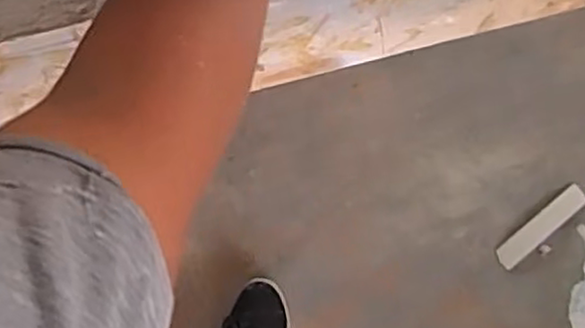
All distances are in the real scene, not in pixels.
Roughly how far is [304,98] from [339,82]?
7.3cm

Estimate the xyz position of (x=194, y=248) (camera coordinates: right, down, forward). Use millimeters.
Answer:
(-174, 153, 1260)

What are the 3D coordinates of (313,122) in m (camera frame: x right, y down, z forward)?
(0.040, -0.079, 1.307)

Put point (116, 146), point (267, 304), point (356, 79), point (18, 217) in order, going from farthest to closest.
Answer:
point (356, 79) > point (267, 304) > point (116, 146) > point (18, 217)

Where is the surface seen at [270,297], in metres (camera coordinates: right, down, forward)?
(-0.037, 0.231, 1.205)

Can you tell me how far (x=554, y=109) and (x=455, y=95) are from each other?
189 mm

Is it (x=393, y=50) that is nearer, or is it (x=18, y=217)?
(x=18, y=217)

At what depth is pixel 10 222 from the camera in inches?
8.38

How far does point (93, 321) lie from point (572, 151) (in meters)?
1.202

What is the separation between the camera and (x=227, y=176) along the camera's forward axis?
1.299m

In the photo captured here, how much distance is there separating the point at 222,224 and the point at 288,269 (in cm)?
14.8

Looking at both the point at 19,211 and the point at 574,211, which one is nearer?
the point at 19,211

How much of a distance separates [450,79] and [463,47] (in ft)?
0.213

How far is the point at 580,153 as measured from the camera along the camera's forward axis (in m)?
1.261

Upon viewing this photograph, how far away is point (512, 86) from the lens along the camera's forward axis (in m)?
1.268

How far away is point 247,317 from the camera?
1.179 metres

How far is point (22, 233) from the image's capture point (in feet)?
0.692

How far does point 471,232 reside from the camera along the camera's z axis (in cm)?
123.9

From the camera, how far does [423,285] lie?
3.989 feet

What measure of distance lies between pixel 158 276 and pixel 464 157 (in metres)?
1.091

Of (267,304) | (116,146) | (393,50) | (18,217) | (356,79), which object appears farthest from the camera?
(356,79)

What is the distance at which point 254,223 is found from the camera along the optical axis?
1272 millimetres

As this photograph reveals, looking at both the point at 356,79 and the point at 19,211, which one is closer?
the point at 19,211
